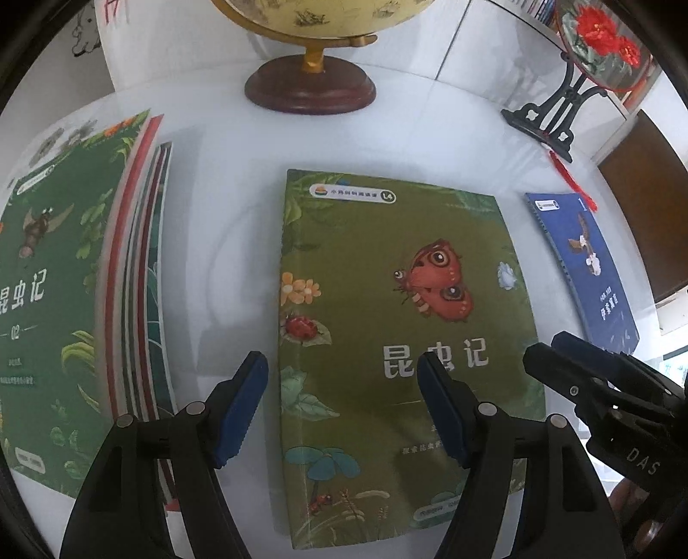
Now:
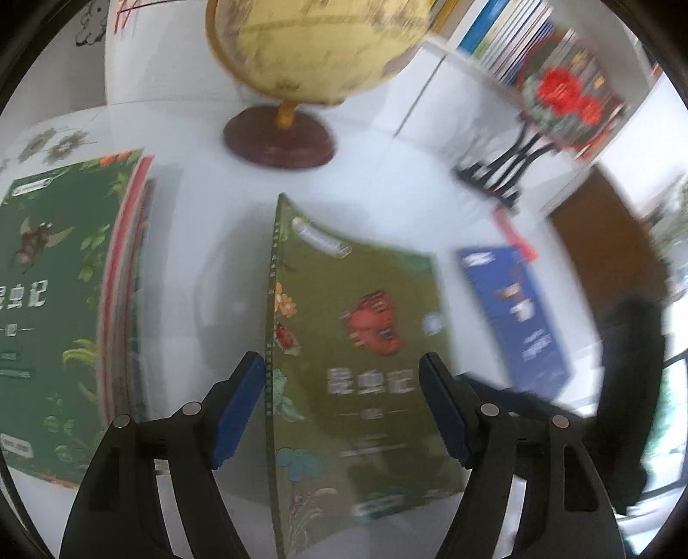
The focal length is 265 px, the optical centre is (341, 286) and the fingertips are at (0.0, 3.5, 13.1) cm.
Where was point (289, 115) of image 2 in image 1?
[316, 60]
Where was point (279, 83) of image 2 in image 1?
[300, 15]
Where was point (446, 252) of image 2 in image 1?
[510, 196]
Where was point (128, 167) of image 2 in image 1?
[134, 130]
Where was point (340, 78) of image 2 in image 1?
[370, 5]
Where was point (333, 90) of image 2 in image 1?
[363, 20]
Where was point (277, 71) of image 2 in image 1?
[296, 3]
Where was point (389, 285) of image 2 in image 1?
[452, 232]
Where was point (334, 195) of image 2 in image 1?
[378, 140]
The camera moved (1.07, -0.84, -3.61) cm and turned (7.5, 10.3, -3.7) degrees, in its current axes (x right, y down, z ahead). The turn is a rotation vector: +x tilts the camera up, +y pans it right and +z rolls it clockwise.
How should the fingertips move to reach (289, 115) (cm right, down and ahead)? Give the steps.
In image 1: (316, 60)
Lens distortion: too large to triangulate
Depth by eye ≈ 24.9 cm
Right of the camera ≈ -5.9 cm
Down from the camera ≈ -19.4 cm
From the fingertips = (right, down, depth) − fingertips = (-5.9, -19.4, 24.9) − (0.0, 3.5, 13.1) = (-5.9, -22.9, 11.8) cm
Between the fingers? no
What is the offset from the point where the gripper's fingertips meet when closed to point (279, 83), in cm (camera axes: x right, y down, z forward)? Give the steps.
In image 1: (300, 15)
Lens distortion: too large to triangulate
Depth by eye ≈ 16.3 cm
Right of the camera ≈ -5.0 cm
Down from the camera ≈ -16.4 cm
From the fingertips = (right, down, depth) − fingertips = (-5.0, -16.4, 16.3) − (0.0, 3.5, 13.1) = (-5.0, -19.9, 3.2) cm
Between the fingers? no
